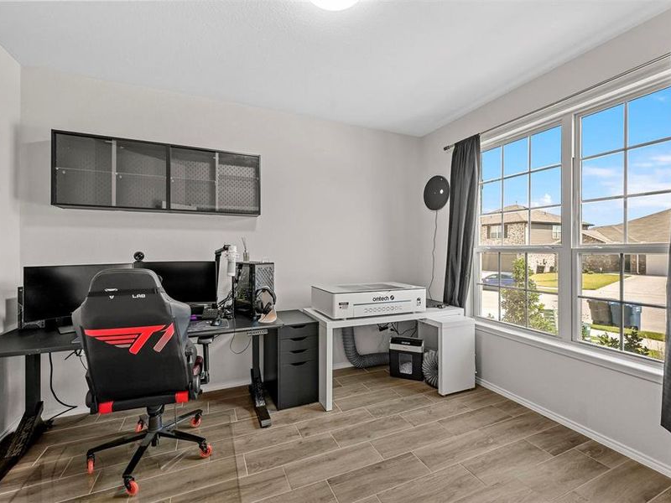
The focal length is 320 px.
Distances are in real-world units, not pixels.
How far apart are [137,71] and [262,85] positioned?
0.92 meters

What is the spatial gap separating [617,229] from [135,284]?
2.92 m

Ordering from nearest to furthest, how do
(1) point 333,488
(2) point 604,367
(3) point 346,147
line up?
1. (1) point 333,488
2. (2) point 604,367
3. (3) point 346,147

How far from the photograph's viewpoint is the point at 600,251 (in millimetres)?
2185

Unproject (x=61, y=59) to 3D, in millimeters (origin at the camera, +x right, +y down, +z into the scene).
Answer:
(-1919, -1347, 2207)

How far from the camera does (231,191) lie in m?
2.67

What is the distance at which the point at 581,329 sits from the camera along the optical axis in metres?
2.31

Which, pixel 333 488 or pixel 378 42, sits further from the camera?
pixel 378 42

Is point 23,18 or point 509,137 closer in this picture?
point 23,18

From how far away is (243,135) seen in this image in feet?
9.61

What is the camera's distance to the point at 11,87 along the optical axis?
217 centimetres

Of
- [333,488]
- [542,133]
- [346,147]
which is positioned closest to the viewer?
[333,488]

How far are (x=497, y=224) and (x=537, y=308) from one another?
2.67 ft

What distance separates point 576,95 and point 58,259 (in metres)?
3.91

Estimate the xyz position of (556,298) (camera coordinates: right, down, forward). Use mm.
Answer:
(1696, 364, 2467)

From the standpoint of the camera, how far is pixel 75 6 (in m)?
1.74

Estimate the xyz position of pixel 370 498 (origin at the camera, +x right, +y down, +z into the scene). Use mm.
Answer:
(174, 1248, 1611)

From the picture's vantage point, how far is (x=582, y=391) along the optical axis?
85.0 inches

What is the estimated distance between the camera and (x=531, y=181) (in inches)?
106

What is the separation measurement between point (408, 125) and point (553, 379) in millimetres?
2658

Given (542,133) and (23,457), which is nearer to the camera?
(23,457)

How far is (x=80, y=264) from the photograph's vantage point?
232cm

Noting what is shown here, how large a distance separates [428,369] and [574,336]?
1.20m
